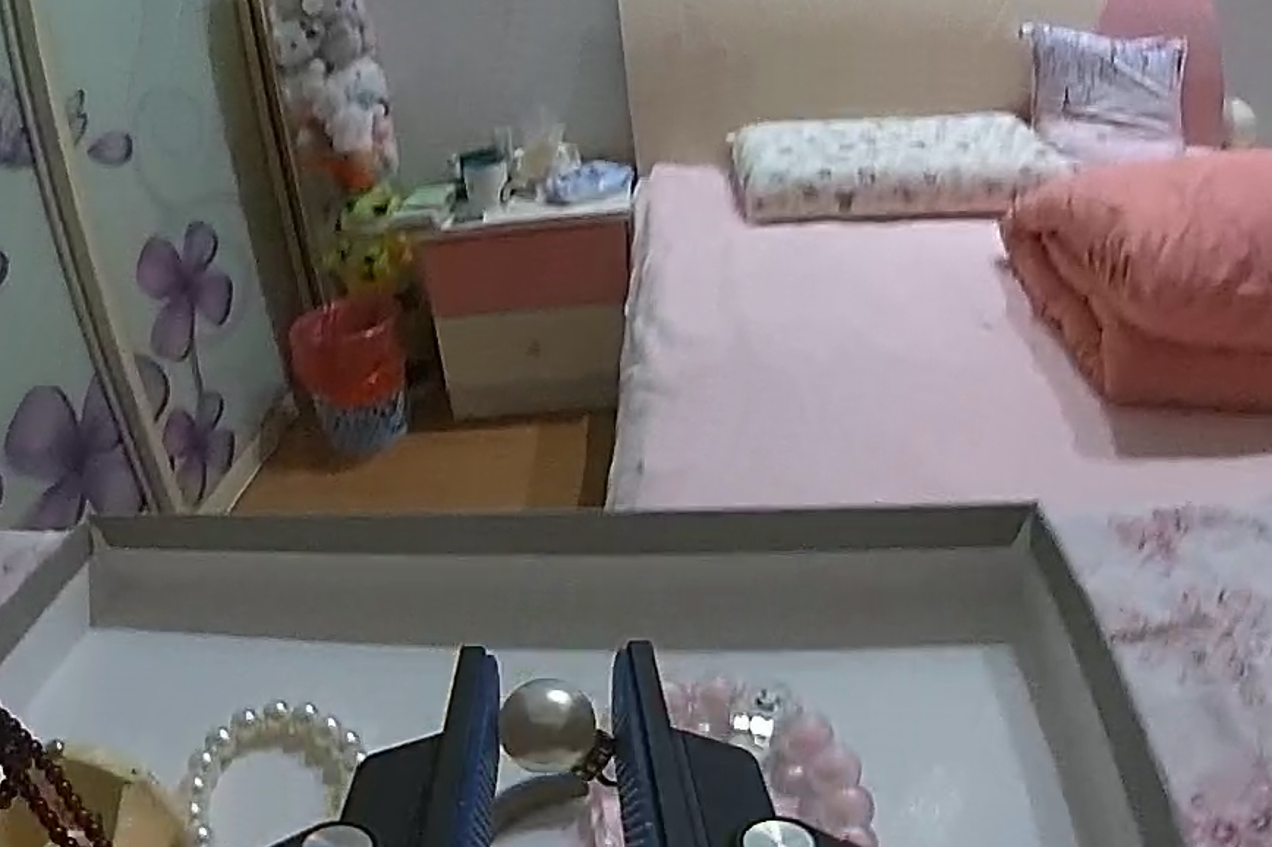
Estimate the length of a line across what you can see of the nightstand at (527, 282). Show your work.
True size ≈ 46.2 cm
Endpoints: (520, 202), (539, 412)
Size in the image = √((539 − 520)² + (412 − 202)²) = 211 px
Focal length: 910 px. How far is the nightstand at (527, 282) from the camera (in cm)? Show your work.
Depth = focal length × true size ÷ size in the image = 910 × 46.2 ÷ 211 = 199.3 cm
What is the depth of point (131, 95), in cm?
151.6
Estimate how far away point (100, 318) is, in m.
1.445
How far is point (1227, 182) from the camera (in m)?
0.878
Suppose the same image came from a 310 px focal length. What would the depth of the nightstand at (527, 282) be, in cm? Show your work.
Depth = focal length × true size ÷ size in the image = 310 × 46.2 ÷ 211 = 67.9 cm
